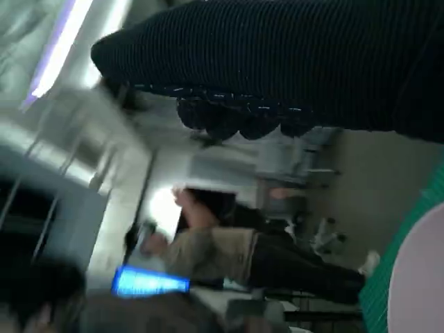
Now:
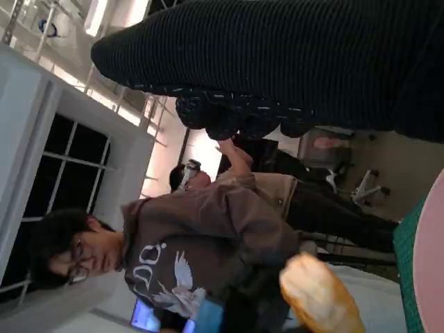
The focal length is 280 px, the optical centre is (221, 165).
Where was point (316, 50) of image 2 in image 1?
on the gripper
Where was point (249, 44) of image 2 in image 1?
moved
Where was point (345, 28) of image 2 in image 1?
on the gripper
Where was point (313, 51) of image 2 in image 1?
on the gripper
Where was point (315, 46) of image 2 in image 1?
on the gripper
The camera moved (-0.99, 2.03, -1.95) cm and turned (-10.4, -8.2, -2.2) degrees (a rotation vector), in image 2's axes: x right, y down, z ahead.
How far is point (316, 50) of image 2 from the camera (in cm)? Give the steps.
Match in image 1: it moves with the camera, so can't triangulate
Estimated depth ≈ 7.1 cm
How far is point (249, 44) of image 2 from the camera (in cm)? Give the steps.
Match in image 1: it moved, so can't triangulate
Estimated depth ≈ 7.6 cm
